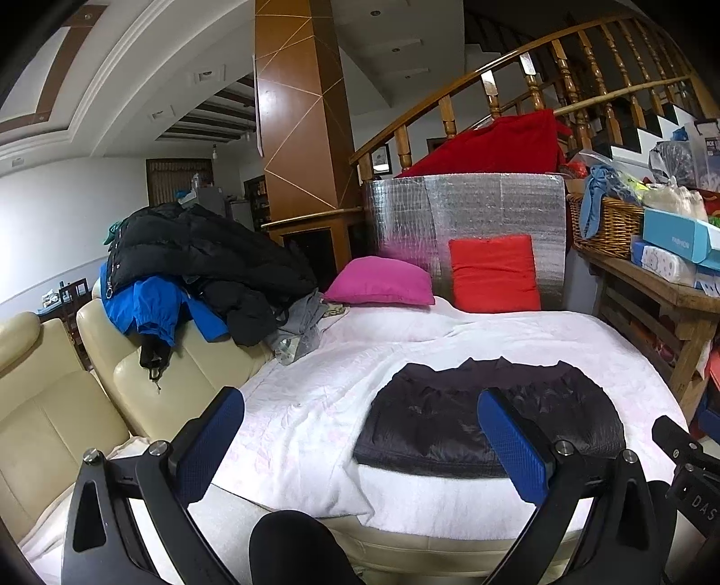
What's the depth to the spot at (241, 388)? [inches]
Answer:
About 28.0 in from the camera.
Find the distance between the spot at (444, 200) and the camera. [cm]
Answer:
116.0 cm or so.
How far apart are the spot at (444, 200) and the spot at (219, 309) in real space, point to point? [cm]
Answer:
Straight line: 103.6 cm.
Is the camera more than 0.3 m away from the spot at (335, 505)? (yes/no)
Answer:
Yes.
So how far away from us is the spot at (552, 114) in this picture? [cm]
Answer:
Maybe 80.3 cm.
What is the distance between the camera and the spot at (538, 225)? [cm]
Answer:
I'd estimate 102.6 cm.
